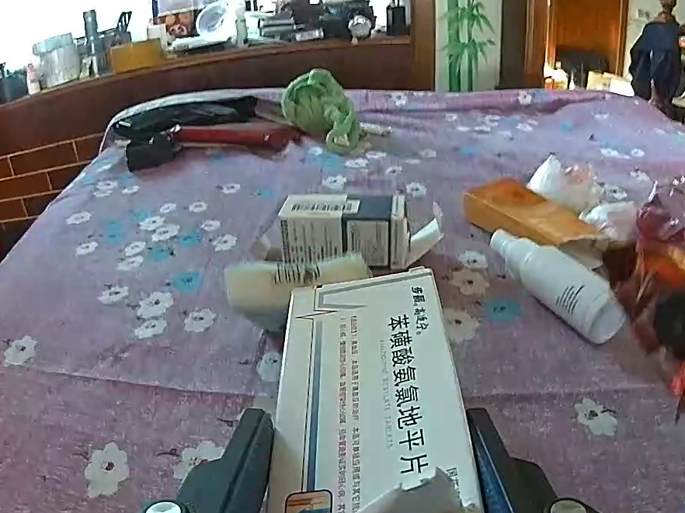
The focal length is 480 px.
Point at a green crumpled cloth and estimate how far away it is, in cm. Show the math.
Location: (319, 103)
Edge pixels: (305, 132), (345, 92)
Apparent span = √((345 − 305)² + (132 − 92)²) = 57 px
Physical span ≈ 6.6 cm
Depth = focal length × physical span / apparent span = 480 × 6.6 / 57 = 55.6 cm
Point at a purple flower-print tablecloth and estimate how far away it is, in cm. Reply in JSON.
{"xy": [121, 371], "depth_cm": 21.8}
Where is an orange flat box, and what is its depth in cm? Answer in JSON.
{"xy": [525, 212], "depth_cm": 30.3}
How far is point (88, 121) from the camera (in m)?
0.784
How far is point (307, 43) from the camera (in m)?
0.788
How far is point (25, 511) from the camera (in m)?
0.145
